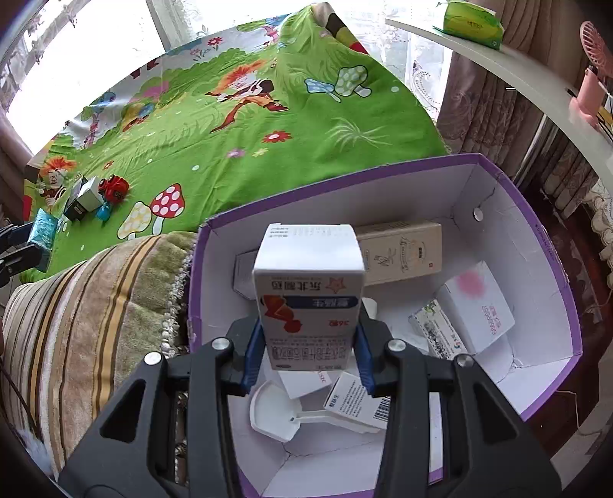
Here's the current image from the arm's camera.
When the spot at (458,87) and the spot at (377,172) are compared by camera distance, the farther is the spot at (458,87).
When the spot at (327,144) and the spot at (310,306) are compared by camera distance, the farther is the spot at (327,144).
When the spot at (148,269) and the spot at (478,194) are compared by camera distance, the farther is the spot at (478,194).
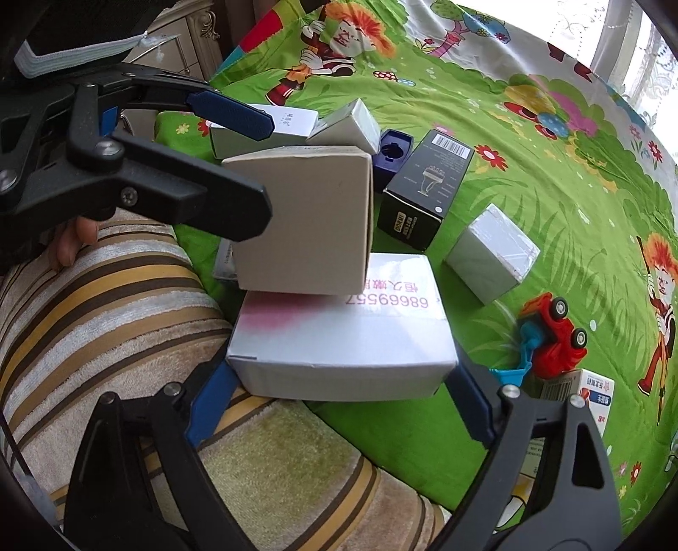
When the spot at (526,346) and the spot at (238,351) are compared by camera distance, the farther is the spot at (526,346).
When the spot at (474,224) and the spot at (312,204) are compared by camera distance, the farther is the spot at (474,224).
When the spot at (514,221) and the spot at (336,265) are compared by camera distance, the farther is the spot at (514,221).
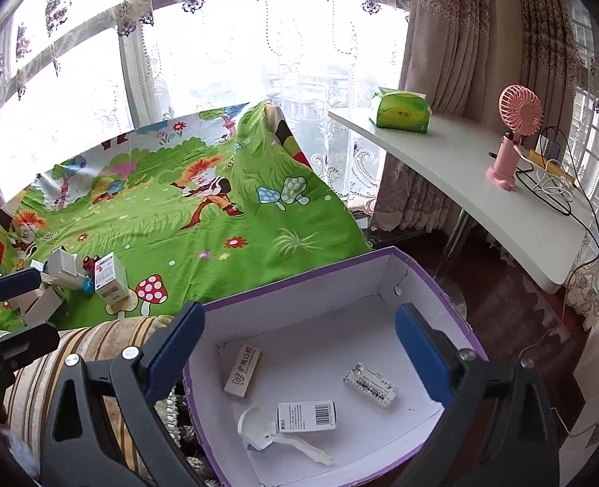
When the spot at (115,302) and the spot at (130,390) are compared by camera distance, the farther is the spot at (115,302).
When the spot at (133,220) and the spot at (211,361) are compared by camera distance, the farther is the spot at (133,220).
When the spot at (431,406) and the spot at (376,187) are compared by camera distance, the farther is the spot at (376,187).
